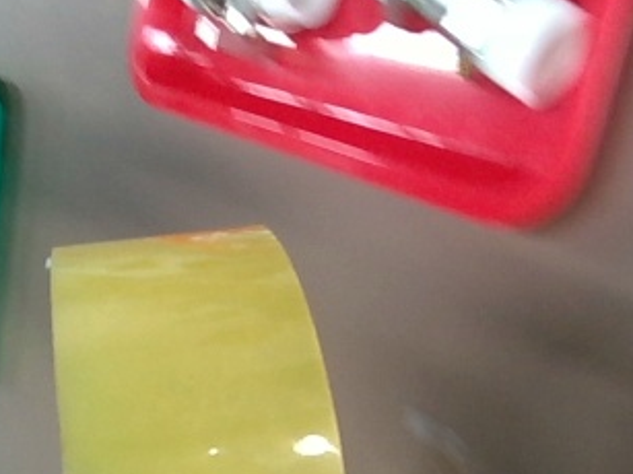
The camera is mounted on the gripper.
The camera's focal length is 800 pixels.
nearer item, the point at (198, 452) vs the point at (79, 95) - the point at (198, 452)
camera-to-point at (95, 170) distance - 61.6 cm
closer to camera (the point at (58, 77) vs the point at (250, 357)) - the point at (250, 357)
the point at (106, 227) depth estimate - 60.7 cm
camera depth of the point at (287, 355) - 14.5 cm
